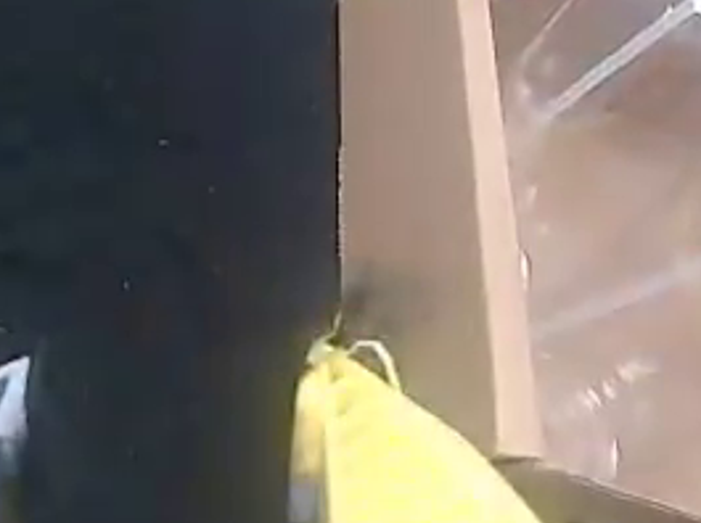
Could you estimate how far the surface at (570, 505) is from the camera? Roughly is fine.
The surface at (570, 505) sits about 20 centimeters away.

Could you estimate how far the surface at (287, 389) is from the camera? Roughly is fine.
The surface at (287, 389) sits about 24 centimeters away.

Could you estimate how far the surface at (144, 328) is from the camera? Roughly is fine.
The surface at (144, 328) sits about 23 centimeters away.

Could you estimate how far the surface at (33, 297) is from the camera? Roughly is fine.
The surface at (33, 297) sits about 22 centimeters away.

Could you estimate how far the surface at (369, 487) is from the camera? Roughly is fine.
The surface at (369, 487) sits about 11 centimeters away.

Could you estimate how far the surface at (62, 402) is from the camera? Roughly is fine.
The surface at (62, 402) sits about 21 centimeters away.

